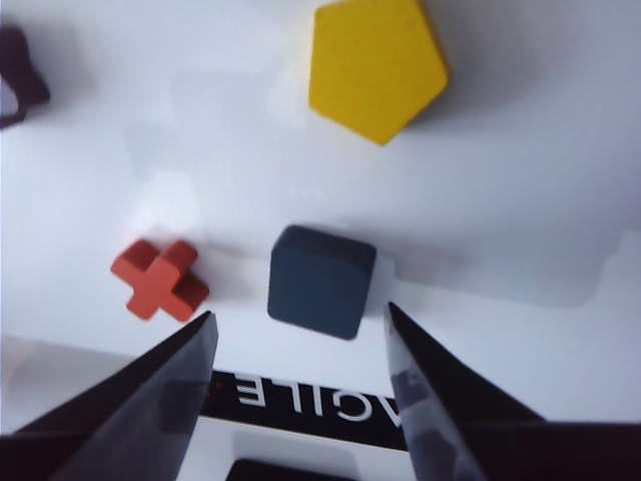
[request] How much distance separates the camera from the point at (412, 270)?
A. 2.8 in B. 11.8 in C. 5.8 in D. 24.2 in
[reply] C
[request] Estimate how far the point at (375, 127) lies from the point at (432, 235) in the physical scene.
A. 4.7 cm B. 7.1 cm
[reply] A
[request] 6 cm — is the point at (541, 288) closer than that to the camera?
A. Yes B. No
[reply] B
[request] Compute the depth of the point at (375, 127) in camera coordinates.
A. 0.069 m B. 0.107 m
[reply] B
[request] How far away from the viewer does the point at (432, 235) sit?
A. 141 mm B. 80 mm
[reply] A
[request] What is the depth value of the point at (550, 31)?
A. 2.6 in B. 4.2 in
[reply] B
